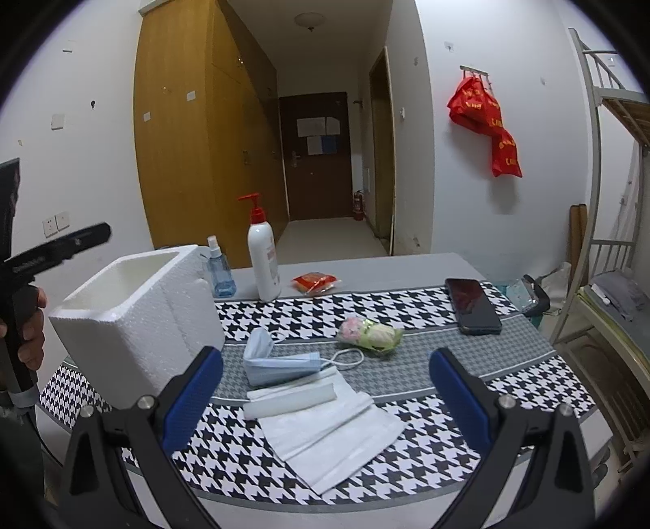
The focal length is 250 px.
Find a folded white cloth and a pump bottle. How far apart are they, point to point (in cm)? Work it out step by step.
Folded white cloth: at (325, 427), depth ≈ 23.0 cm
Pump bottle: at (264, 256), depth ≈ 43.0 cm
Gap in the image plane ≈ 22.2 cm
Depth gap = 43.0 - 23.0 = 20.0 cm
Total distance = √(gap in the image plane² + depth gap²) = √(22.2² + 20.0²) = 29.9 cm
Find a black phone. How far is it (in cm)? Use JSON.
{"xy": [471, 305], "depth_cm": 38.0}
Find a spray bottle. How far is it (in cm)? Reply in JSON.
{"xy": [219, 269], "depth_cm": 47.3}
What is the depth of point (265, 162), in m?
2.54
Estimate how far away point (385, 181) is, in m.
2.62
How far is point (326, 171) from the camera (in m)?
3.63
